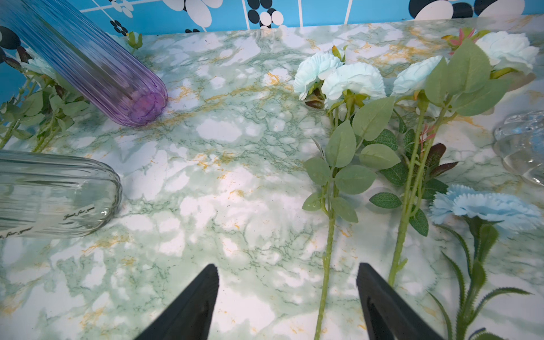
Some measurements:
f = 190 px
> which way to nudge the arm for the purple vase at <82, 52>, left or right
Left, that's it.
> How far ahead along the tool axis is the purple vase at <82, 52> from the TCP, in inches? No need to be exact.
About 9 in.
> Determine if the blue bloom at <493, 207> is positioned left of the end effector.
No.
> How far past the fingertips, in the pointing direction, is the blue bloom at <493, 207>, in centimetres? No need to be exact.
The blue bloom at <493, 207>: 7 cm.
